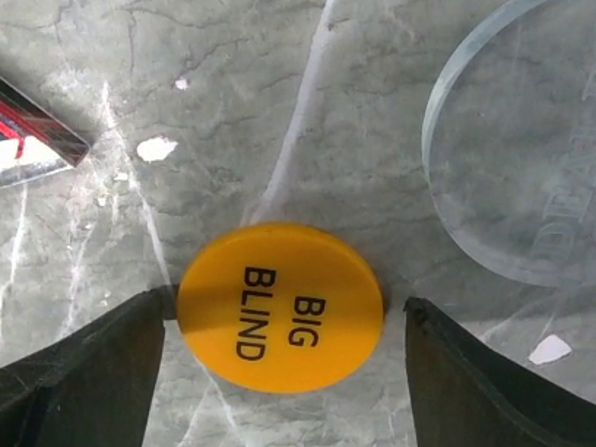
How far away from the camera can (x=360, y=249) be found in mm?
143

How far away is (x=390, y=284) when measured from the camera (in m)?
0.148

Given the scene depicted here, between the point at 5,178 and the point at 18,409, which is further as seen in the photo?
the point at 5,178

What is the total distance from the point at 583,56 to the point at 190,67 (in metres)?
0.074

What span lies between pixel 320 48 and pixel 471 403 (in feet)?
0.228

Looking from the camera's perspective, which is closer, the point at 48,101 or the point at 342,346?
the point at 48,101

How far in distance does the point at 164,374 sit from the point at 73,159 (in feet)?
0.215

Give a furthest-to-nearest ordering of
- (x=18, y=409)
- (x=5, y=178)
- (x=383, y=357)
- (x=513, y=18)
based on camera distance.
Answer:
1. (x=383, y=357)
2. (x=5, y=178)
3. (x=513, y=18)
4. (x=18, y=409)

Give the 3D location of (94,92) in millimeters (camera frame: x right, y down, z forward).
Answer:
(-40, -26, 126)

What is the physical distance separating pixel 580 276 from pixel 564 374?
0.116ft

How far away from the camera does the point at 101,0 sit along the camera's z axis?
117 millimetres

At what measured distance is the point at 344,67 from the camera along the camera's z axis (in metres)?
0.122

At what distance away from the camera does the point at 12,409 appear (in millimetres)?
80

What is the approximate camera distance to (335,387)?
16.6cm

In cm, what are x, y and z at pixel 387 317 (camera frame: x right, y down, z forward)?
(2.2, 2.3, 15.3)

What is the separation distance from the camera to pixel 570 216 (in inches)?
5.23

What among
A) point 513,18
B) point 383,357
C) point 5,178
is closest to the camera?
point 513,18

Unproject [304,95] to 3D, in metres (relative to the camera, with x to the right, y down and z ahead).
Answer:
(0.001, -0.025, 0.125)

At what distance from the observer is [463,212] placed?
0.133 meters

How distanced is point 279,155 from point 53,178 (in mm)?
49

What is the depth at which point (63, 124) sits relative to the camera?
0.426 feet

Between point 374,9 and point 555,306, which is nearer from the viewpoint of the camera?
point 374,9
